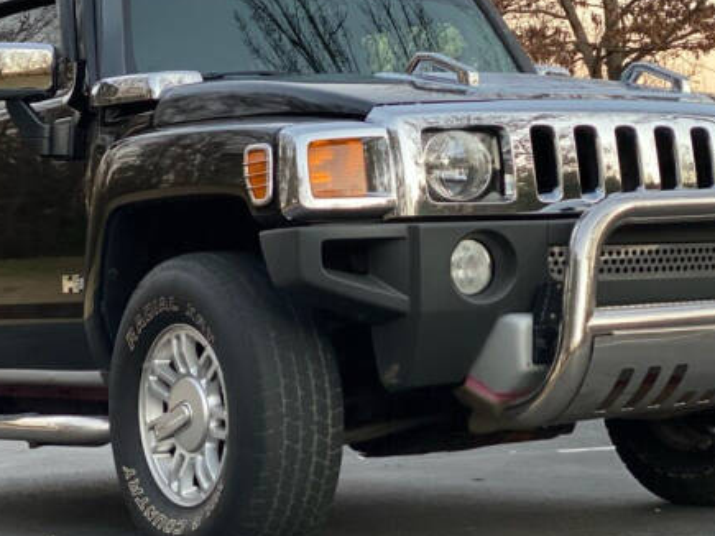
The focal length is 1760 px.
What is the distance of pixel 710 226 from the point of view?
5.49 meters

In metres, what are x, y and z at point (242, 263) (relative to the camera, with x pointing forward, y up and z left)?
(5.41, 0.01, 0.35)

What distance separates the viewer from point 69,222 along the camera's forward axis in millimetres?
6213

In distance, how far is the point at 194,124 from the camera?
18.2 feet

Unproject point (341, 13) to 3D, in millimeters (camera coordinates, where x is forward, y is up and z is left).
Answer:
(6787, 982, 64)

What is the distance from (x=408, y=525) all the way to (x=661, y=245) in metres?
1.75

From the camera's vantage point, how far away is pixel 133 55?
6.26 m

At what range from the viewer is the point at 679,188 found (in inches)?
214

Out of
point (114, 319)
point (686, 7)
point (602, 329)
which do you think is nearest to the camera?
point (602, 329)

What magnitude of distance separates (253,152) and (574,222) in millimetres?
962

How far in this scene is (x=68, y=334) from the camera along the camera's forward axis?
20.8 feet

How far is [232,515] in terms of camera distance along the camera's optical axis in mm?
5207

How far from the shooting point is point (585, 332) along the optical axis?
5012 mm

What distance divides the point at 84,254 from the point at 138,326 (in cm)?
62

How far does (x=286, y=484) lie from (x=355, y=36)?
219 cm

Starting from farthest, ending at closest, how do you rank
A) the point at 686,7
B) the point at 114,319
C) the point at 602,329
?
the point at 686,7 > the point at 114,319 > the point at 602,329

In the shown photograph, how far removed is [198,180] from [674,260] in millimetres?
1482

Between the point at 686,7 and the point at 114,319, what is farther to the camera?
the point at 686,7

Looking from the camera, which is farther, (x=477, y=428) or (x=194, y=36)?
(x=194, y=36)

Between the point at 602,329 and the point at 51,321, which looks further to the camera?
the point at 51,321

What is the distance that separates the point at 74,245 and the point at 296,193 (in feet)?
4.79

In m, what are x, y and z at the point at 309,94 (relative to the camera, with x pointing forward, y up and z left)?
(5.29, 0.52, 0.14)

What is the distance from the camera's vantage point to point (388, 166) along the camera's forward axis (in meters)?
5.05
